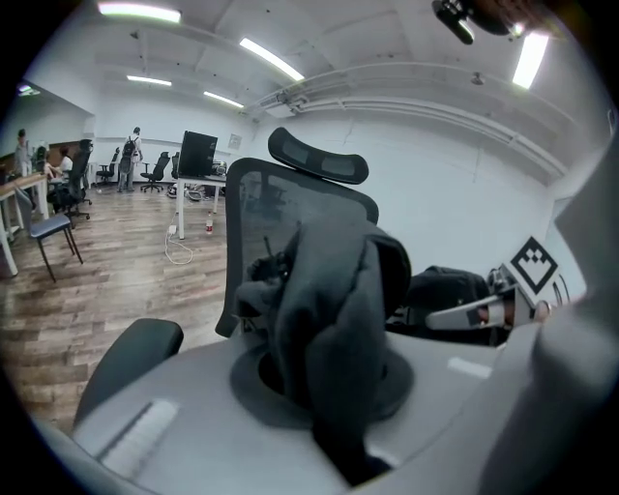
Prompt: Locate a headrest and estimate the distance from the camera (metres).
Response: x=319, y=159, 0.48 m

